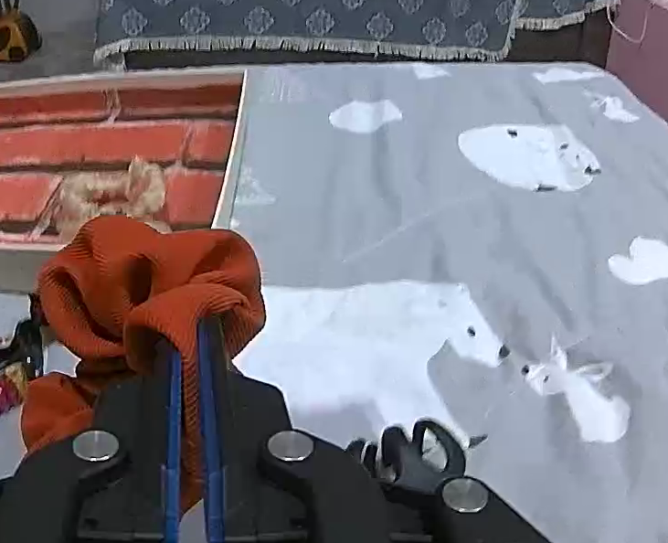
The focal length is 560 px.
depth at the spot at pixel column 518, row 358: 25.7 centimetres
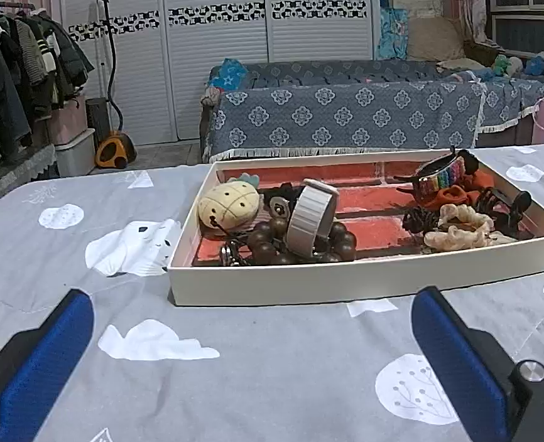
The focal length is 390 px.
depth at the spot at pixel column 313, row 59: 334.9 centimetres
